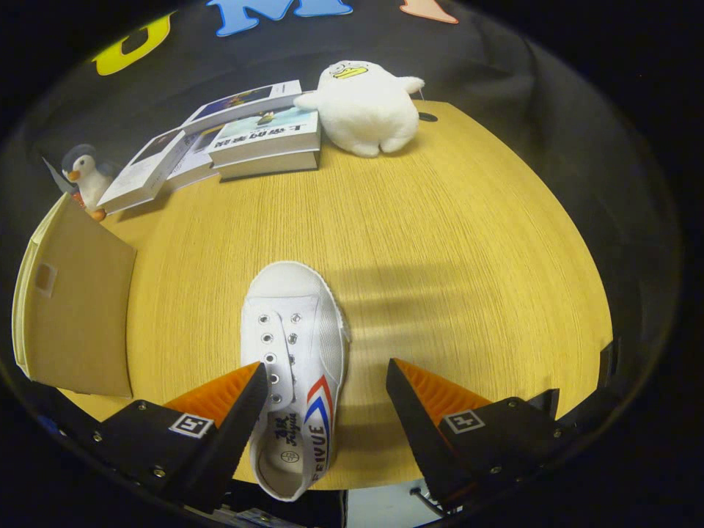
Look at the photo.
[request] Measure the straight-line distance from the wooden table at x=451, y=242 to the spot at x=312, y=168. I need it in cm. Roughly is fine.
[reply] About 23 centimetres apart.
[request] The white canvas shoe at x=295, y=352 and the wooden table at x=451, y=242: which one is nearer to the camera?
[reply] The white canvas shoe, by the look of it.
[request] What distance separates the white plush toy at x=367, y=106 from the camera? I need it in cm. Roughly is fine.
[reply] It's roughly 26 centimetres from the lens.
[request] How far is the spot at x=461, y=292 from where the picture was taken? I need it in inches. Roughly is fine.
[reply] That's 9 inches.
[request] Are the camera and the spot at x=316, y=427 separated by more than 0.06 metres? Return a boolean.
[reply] True
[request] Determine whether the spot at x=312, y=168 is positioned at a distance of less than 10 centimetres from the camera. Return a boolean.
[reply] False
